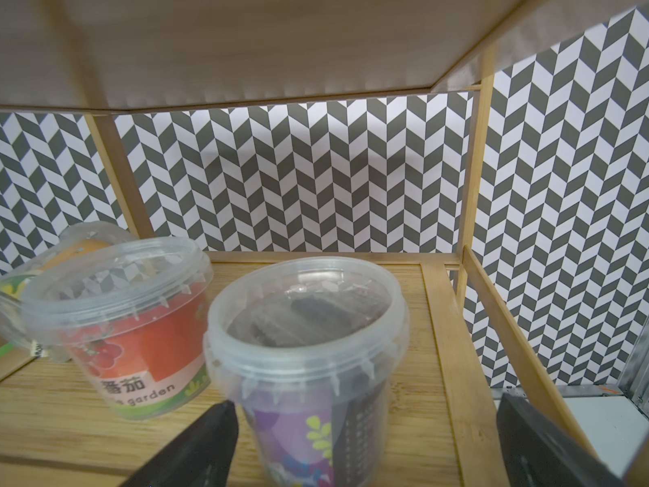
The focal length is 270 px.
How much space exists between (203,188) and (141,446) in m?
0.334

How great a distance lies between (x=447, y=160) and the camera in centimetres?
35.7

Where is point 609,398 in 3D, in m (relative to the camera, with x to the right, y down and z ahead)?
(0.497, 0.252, 0.433)

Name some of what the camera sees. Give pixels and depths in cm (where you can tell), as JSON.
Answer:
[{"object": "seed container", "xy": [310, 337]}, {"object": "red tomato tub", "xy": [129, 337], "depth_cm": 12.2}]

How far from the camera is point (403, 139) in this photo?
0.354 meters

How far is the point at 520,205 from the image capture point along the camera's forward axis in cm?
37.3

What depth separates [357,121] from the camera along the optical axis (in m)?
0.352

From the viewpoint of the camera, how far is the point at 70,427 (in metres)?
0.144

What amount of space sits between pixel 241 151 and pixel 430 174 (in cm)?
25.9

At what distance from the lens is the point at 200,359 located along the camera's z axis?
0.150 metres

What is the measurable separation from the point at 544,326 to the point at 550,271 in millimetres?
104

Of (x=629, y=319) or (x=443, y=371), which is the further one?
(x=629, y=319)

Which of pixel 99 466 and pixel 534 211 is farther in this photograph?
pixel 534 211

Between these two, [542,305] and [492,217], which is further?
[542,305]

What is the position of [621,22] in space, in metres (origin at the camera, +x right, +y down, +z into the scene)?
(0.333, -0.232, 0.289)

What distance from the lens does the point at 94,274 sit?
0.147 m

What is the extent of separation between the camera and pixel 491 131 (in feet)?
1.114

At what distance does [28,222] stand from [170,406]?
494 mm
